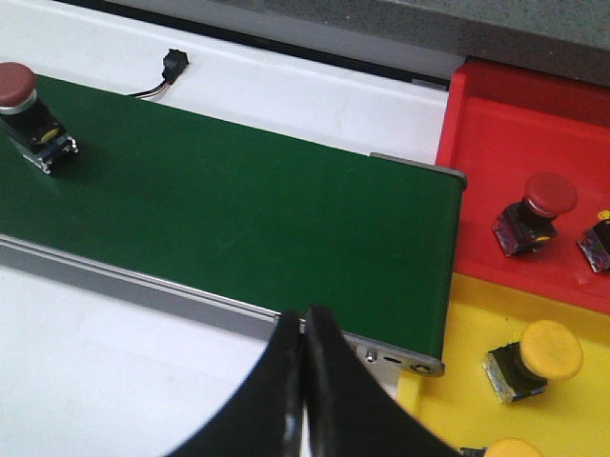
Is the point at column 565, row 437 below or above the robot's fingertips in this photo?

below

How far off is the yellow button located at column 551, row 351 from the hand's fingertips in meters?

0.235 m

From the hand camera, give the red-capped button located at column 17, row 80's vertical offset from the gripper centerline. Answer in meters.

up by 0.047 m

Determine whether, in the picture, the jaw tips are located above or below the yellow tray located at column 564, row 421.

above

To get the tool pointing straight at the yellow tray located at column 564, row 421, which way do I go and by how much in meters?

right by 0.184 m; down by 0.185 m

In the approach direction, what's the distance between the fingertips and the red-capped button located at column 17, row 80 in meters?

0.219 m

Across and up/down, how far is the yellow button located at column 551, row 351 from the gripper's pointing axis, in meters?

right by 0.149 m; down by 0.108 m

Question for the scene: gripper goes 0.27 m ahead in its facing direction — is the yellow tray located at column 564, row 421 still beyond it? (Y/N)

N

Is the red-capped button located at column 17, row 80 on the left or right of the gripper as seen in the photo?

left

